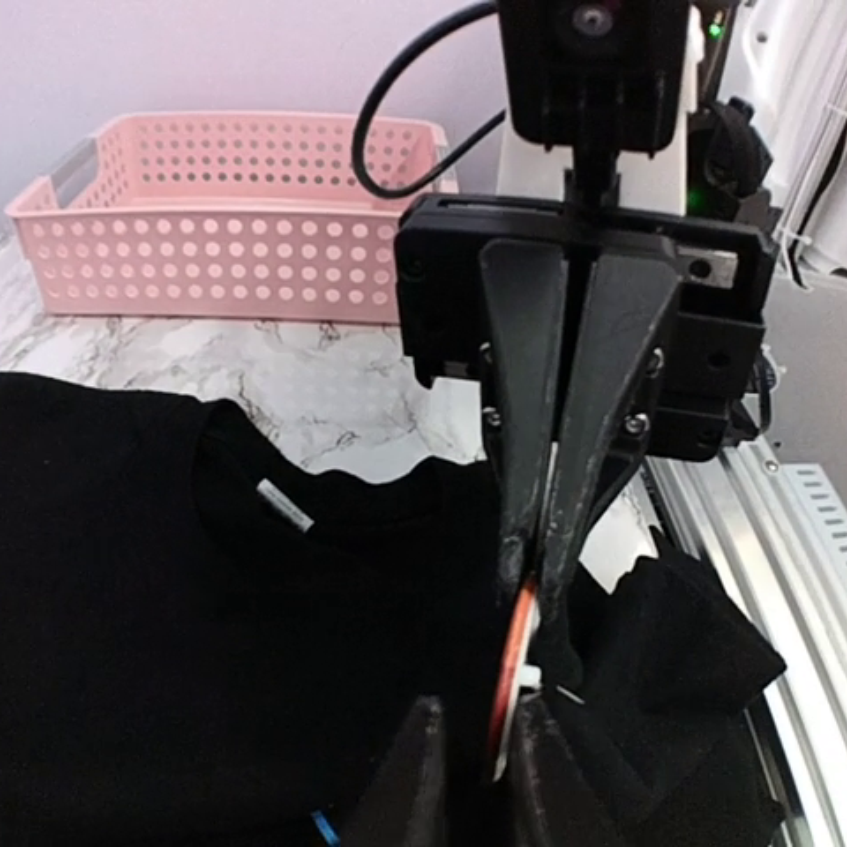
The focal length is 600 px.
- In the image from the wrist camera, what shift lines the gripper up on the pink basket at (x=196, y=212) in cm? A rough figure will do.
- 16 centimetres left / 6 centimetres up.
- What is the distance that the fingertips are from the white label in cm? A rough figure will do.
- 20 centimetres.
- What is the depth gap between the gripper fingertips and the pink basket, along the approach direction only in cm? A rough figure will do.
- 26 centimetres.
